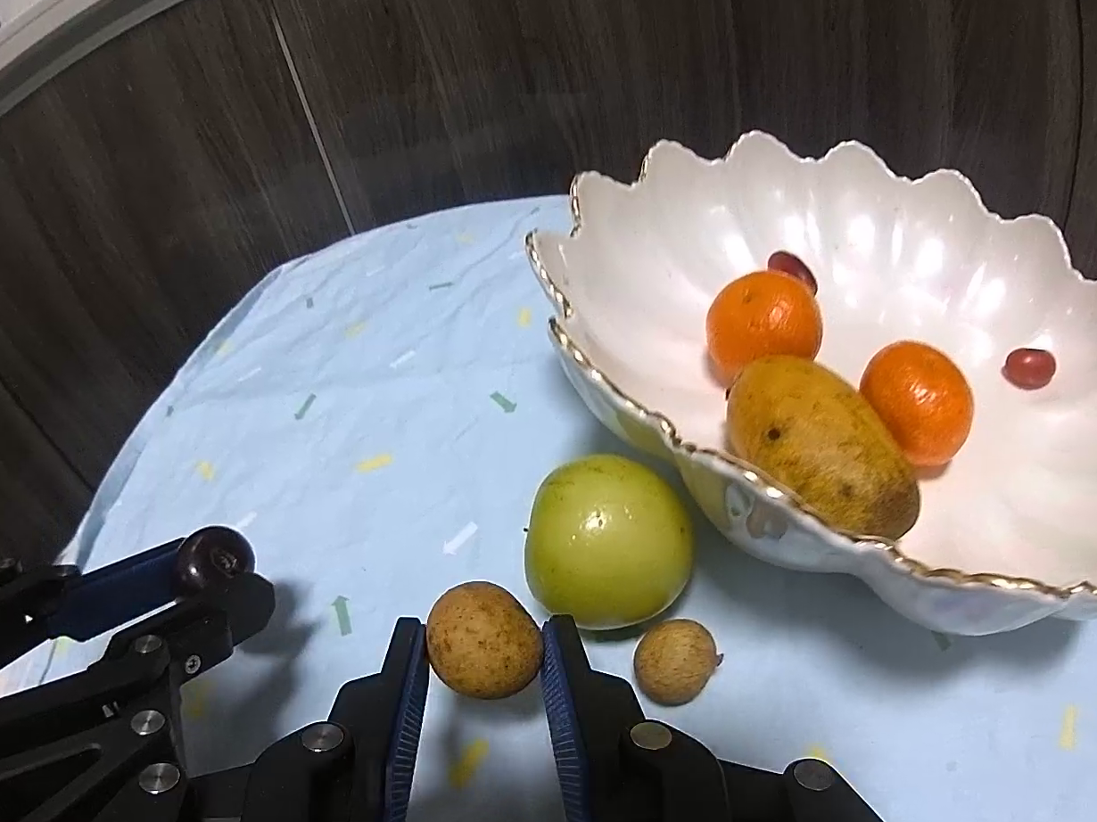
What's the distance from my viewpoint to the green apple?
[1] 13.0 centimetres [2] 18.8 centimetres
[1]
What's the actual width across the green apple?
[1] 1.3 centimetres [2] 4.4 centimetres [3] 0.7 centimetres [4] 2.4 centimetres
[2]
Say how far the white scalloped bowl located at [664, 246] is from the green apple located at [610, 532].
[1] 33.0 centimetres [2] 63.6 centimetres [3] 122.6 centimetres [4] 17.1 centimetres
[4]
